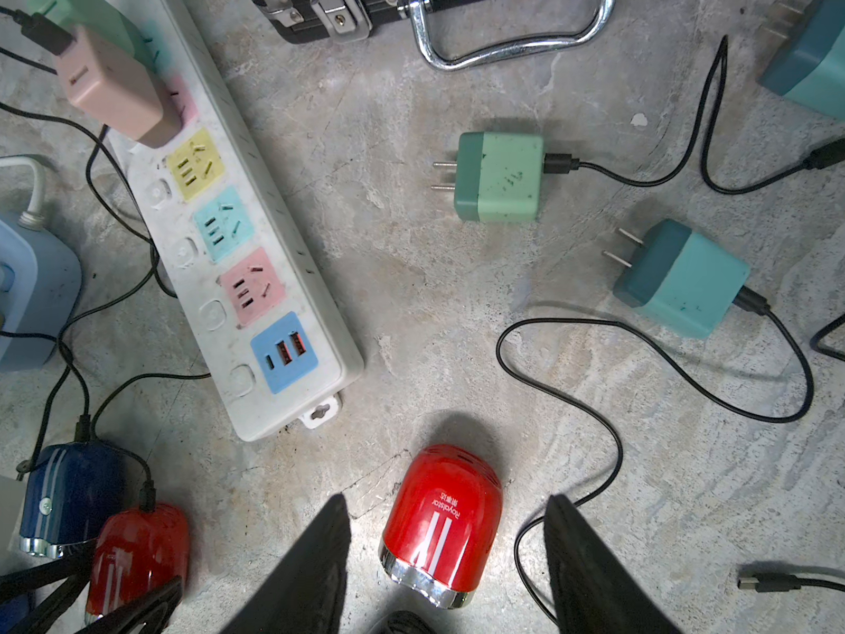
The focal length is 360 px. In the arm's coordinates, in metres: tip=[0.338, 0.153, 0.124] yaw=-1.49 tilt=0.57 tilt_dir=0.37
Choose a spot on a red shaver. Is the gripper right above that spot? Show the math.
Red shaver: pixel (140, 548)
Going straight down, the gripper lands at: (480, 422)
Error right in the picture ≈ -0.211 m
Error up in the picture ≈ -0.076 m
Picture right, in the arm's axes = (cos(yaw), sin(yaw)) = (cos(-1.49), sin(-1.49)) = (0.081, -0.997)
Picture up, in the arm's axes = (-sin(yaw), cos(yaw)) = (0.997, 0.081)
Move = error right × picture right + error up × picture up = -0.211 × (0.081, -0.997) + (-0.076) × (0.997, 0.081) = (-0.093, 0.204) m
New position = tip + move = (0.338, 0.153) + (-0.093, 0.204) = (0.245, 0.357) m
Distance to move = √((-0.093)² + 0.204²) = 0.224 m
Lined up (within 0.02 m)? 0.224 ≥ 0.02, so no
